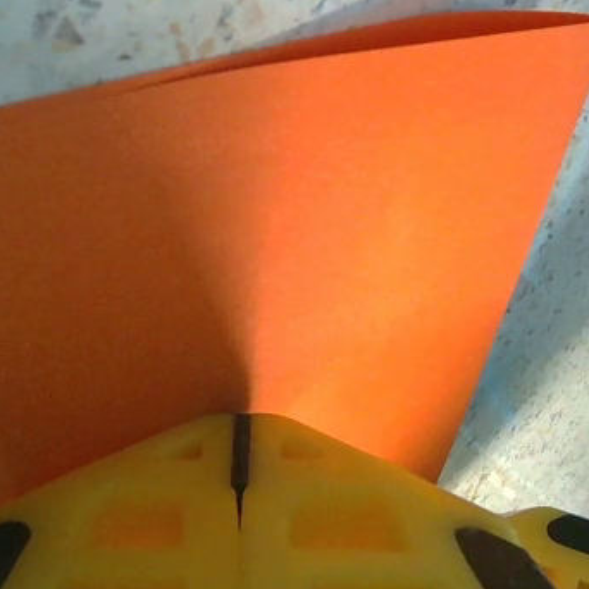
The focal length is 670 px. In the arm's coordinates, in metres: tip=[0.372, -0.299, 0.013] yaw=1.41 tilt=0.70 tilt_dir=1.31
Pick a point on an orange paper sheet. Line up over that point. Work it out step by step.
Orange paper sheet: at (286, 229)
Spot straight below the gripper: (230, 440)
Gap right in the picture ≈ 0.007 m
Gap up in the picture ≈ 0.034 m
Picture right, in the arm's axes = (cos(yaw), sin(yaw)) = (cos(1.41), sin(1.41)) = (0.160, 0.987)
Picture up, in the arm's axes = (-sin(yaw), cos(yaw)) = (-0.987, 0.160)
Move = gap right × picture right + gap up × picture up = 0.007 × (0.160, 0.987) + 0.034 × (-0.987, 0.160) = (-0.032, 0.012) m
New position = tip + move = (0.372, -0.299) + (-0.032, 0.012) = (0.340, -0.287) m
Distance to move = √((-0.032)² + 0.012²) = 0.034 m
Lined up already (within 0.02 m)? 0.034 ≥ 0.02, so no
